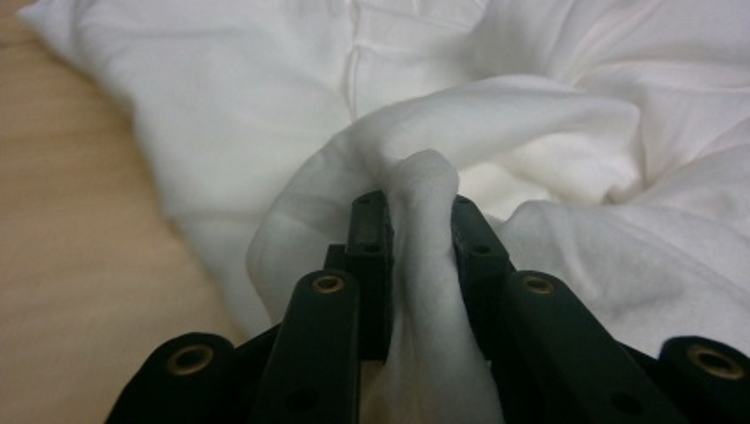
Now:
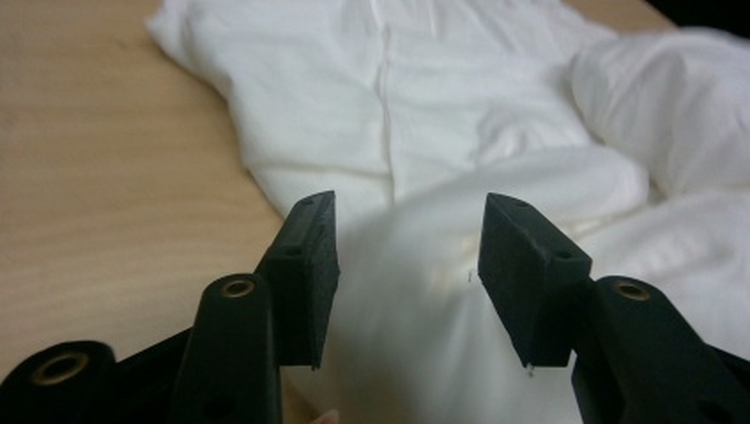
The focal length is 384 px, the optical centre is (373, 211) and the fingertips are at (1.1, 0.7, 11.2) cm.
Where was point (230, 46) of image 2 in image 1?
[135, 46]
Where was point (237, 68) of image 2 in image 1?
[144, 79]
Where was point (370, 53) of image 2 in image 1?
[336, 39]
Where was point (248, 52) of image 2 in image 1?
[162, 53]
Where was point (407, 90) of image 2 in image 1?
[384, 90]
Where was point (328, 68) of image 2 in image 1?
[278, 67]
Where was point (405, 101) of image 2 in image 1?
[381, 104]
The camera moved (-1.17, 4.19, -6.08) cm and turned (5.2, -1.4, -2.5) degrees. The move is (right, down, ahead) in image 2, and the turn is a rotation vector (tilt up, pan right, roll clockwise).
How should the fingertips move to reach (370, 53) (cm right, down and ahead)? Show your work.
In image 1: (336, 39)
Lens distortion: small
Corrected for the turn = (336, 39) rotated by (-5.2, 1.4, 2.5) degrees = (353, 78)
Disparity in y = 78 − 53 = 25 px
Pixels from centre = 78 − 211 = -133 px
Depth = (focal length × move down − pixels from centre × move ahead) / disparity = (384 × 4.19 − (-133) × (-6.08)) / 25 = (1608.96 − 808.64) / 25 = 800.32 / 25 = 32.0 cm
Right of the camera = (x − centre x) × depth / focal length = (370 − 373) × 32.0 / 384 = -0.2 cm
Down from the camera = (y − centre y) × depth / focal length = (53 − 211) × 32.0 / 384 = -13.2 cm
From the fingertips = (right, down, depth) − fingertips = (-0.2, -13.2, 32.0) − (1.1, 0.7, 11.2) = (-1.3, -13.9, 20.8) cm
Between the fingers? no
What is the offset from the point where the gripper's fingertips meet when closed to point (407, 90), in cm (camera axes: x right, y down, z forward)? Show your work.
In image 1: (384, 90)
Lens distortion: small
Corrected for the turn = (384, 90) rotated by (-5.2, 1.4, 2.5) degrees = (397, 128)
Disparity in y = 128 − 90 = 38 px
Pixels from centre = 128 − 211 = -83 px
Depth = (focal length × move down − pixels from centre × move ahead) / disparity = (384 × 4.19 − (-83) × (-6.08)) / 38 = (1608.96 − 504.64) / 38 = 1104.32 / 38 = 29.1 cm
Right of the camera = (x − centre x) × depth / focal length = (407 − 373) × 29.1 / 384 = 2.6 cm
Down from the camera = (y − centre y) × depth / focal length = (90 − 211) × 29.1 / 384 = -9.2 cm
From the fingertips = (right, down, depth) − fingertips = (2.6, -9.2, 29.1) − (1.1, 0.7, 11.2) = (1.5, -9.9, 17.9) cm
Between the fingers? no
